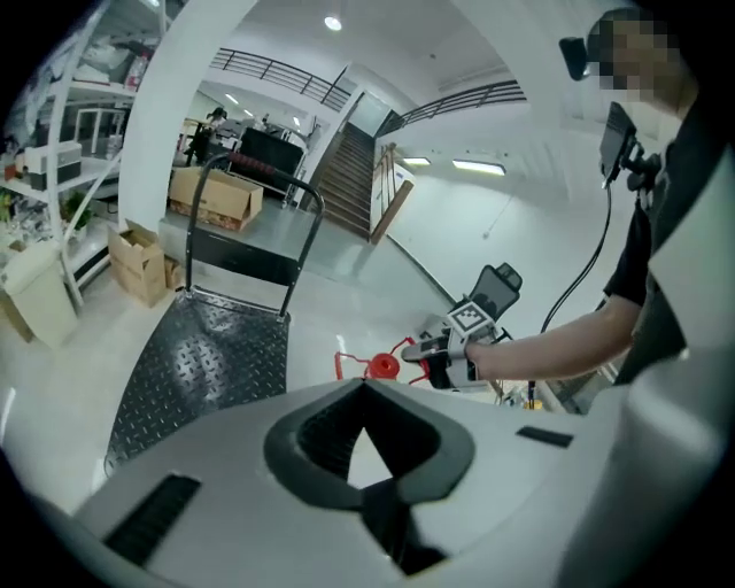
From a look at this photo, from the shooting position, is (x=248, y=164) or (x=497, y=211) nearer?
(x=248, y=164)

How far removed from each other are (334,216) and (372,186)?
1814 mm

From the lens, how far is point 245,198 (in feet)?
3.141

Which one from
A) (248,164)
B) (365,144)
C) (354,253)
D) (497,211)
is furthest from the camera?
(365,144)

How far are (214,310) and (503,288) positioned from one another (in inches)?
92.12

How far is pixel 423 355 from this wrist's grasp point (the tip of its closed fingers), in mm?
255

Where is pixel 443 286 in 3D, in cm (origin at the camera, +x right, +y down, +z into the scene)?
(149.3, -14.8, 310.7)

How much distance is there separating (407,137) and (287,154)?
3.541 meters

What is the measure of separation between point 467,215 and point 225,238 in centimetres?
373.6

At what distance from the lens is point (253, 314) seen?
2.658ft

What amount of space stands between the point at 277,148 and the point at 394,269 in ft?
7.446

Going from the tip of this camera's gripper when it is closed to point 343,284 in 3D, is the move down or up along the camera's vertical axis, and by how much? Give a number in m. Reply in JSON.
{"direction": "up", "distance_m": 0.134}

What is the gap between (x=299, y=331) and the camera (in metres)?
1.119

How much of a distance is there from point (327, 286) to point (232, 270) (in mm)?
749

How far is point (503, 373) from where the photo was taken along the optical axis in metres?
0.218

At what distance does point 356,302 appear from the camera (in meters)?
1.490

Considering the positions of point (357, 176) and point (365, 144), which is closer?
point (357, 176)

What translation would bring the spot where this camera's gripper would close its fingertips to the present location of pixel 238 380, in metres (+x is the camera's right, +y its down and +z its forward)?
(-0.497, 0.281, 0.431)

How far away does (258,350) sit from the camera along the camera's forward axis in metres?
0.691

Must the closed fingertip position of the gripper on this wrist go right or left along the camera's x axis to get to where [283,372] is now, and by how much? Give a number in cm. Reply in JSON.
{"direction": "left", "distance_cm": 36.8}

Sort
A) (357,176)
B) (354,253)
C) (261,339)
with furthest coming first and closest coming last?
(357,176)
(354,253)
(261,339)

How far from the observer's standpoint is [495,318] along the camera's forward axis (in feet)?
5.215

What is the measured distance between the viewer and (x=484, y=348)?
25.3 centimetres

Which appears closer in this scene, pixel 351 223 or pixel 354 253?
pixel 354 253

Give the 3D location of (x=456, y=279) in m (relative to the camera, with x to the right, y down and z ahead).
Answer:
(1.647, -0.265, 2.898)

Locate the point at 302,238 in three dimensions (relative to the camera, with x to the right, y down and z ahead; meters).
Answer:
(-0.633, -0.571, 1.660)

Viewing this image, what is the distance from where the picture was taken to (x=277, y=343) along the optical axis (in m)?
0.773
